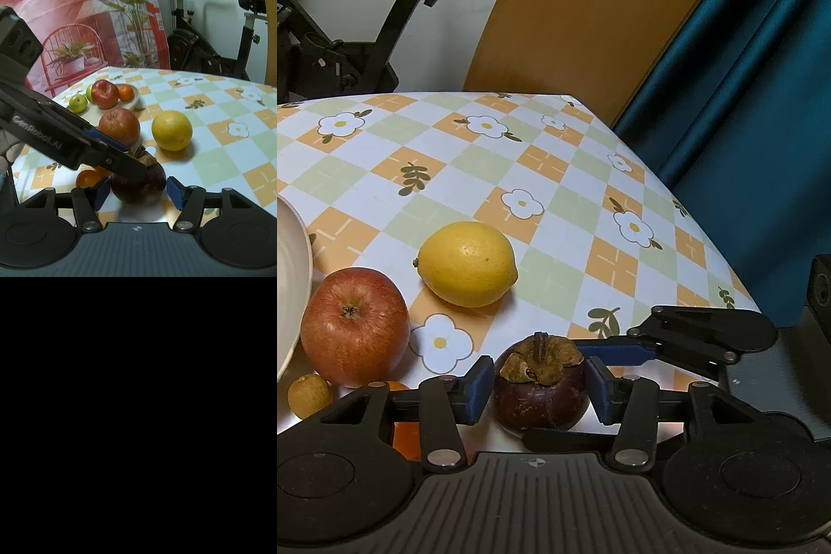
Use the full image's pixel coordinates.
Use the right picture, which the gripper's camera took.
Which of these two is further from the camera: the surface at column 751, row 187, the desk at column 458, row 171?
The surface at column 751, row 187
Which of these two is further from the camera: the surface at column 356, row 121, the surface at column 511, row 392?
The surface at column 356, row 121
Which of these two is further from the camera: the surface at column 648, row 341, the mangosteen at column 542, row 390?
The surface at column 648, row 341
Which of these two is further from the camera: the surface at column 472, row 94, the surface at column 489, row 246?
The surface at column 472, row 94
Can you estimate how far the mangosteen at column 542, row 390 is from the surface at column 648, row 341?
79 mm
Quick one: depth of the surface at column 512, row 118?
399 mm
